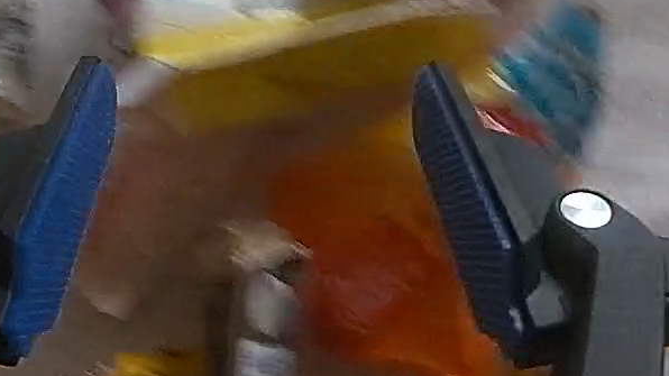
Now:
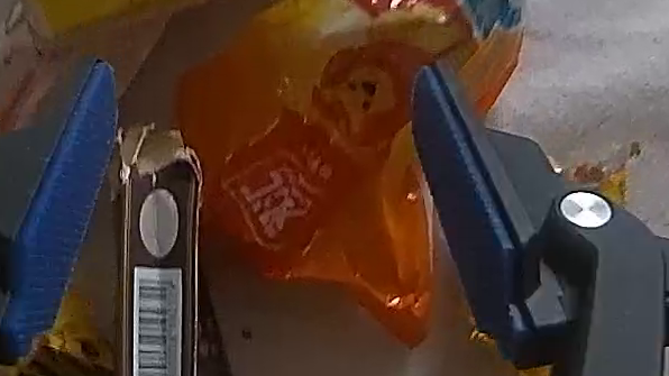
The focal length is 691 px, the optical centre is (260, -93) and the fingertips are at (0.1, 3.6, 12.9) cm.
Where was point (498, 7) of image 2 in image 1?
[568, 142]
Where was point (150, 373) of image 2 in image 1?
out of view
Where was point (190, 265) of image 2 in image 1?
[297, 344]
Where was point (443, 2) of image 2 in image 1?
[534, 139]
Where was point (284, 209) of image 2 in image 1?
[372, 298]
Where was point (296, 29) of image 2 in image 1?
[398, 148]
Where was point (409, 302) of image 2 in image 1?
out of view
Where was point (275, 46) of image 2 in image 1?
[378, 161]
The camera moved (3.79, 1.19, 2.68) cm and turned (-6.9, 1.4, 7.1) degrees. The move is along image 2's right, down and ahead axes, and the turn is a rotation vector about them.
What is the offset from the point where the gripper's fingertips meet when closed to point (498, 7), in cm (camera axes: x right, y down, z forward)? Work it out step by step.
Same point in image 1: (568, 142)
Lens distortion: too large to triangulate
Estimated depth ~ 17.1 cm
Right of the camera ~ 6.2 cm
Down from the camera ~ 2.6 cm
From the fingertips = (right, down, depth) - fingertips = (6.2, 2.6, 17.1) - (0.1, 3.6, 12.9) = (6.1, -1.0, 4.2) cm
Would closing now pinch that exact spot? no
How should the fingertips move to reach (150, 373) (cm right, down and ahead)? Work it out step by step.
Same point in image 1: out of view, so can't triangulate
Estimated depth ~ 13.8 cm
Right of the camera ~ -2.6 cm
Down from the camera ~ 11.3 cm
From the fingertips = (right, down, depth) - fingertips = (-2.6, 11.3, 13.8) - (0.1, 3.6, 12.9) = (-2.7, 7.7, 0.9) cm
Would closing now pinch that exact spot? no
